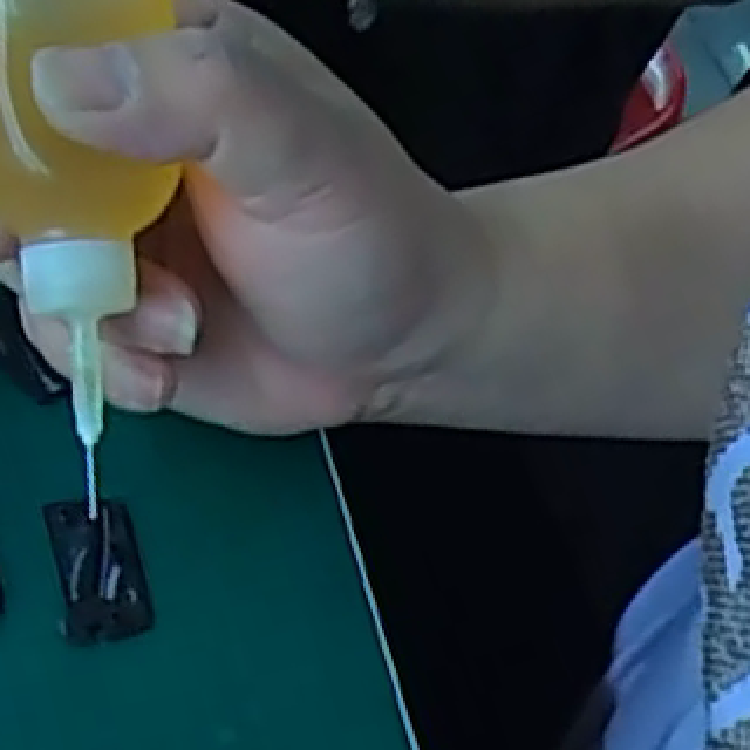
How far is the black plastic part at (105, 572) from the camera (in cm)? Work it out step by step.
Edge pixels: (82, 499), (106, 641)
Real span ≈ 3.1 cm
Span in the image = sqrt((106 - 82)^2 + (641 - 499)^2) = 144 px
Focal length ≈ 1360 px
Depth = focal length * real span / span in the image = 1360 * 3.1 / 144 = 29.3 cm
